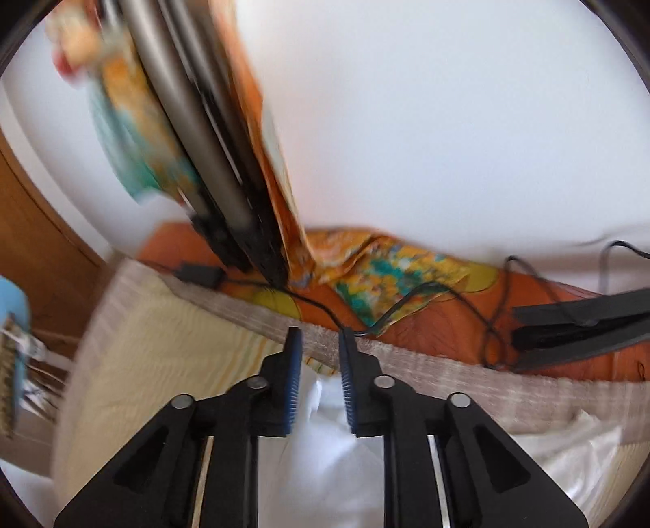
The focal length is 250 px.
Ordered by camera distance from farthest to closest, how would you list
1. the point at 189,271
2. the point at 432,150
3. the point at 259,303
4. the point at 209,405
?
the point at 189,271 → the point at 259,303 → the point at 432,150 → the point at 209,405

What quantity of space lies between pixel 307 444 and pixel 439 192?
6.42 inches

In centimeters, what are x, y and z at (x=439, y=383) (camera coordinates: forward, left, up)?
(12.6, -7.1, -6.8)

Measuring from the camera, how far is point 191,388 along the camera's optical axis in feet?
0.534

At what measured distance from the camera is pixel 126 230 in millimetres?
554

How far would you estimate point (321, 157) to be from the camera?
0.151 metres

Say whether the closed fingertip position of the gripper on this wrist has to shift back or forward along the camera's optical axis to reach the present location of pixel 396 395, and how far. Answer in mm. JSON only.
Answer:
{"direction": "back", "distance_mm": 62}

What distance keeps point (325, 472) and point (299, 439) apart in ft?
0.085

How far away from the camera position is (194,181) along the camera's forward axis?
0.422 feet

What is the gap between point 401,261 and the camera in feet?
0.586

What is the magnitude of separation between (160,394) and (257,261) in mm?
149

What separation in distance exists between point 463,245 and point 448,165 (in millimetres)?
66

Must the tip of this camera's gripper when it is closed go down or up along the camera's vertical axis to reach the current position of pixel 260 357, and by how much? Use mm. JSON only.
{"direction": "down", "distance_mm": 26}

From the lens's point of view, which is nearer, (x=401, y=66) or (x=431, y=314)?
(x=401, y=66)

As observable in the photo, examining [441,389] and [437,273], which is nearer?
[441,389]

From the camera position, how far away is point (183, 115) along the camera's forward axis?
0.314 ft

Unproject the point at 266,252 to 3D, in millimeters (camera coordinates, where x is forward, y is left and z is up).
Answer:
(173, 38, 12)

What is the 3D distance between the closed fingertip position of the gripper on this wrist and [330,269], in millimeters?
70

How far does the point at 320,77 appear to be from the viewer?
103 mm

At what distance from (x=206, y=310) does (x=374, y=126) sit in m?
0.194

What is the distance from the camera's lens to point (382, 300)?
169 millimetres

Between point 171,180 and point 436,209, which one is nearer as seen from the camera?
point 171,180

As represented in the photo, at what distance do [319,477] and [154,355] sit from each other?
0.186 metres

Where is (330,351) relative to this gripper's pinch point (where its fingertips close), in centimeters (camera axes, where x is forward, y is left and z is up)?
(2.9, -0.5, -1.7)

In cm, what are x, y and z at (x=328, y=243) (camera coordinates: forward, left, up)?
(19.6, -0.7, 2.0)

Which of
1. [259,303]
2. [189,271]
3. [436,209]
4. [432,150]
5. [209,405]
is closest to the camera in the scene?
[209,405]

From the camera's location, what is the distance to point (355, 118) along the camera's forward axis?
119 millimetres
